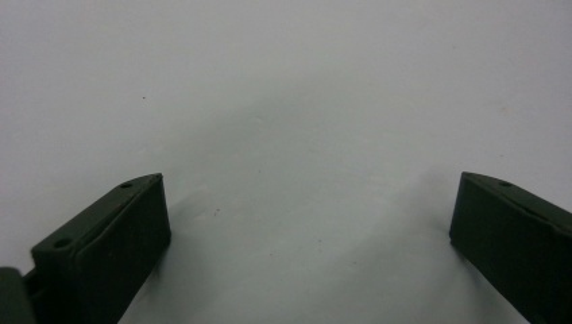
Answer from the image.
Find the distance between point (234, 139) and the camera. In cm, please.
13.4
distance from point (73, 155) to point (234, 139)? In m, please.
0.069
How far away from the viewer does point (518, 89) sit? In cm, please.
14.7
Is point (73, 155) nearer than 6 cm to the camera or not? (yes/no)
No
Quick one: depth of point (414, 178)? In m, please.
0.128
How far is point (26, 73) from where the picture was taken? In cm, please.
14.0
